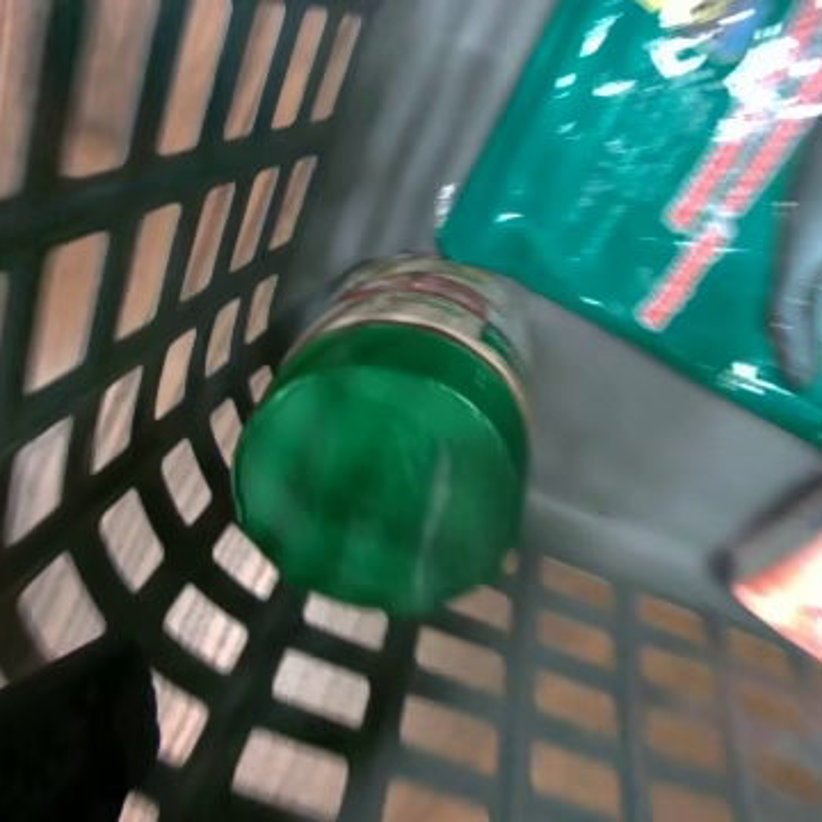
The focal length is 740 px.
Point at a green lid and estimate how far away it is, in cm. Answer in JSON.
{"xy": [382, 446], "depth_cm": 15.5}
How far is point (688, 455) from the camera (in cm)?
24.5
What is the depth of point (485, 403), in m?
0.16
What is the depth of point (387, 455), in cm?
15.6
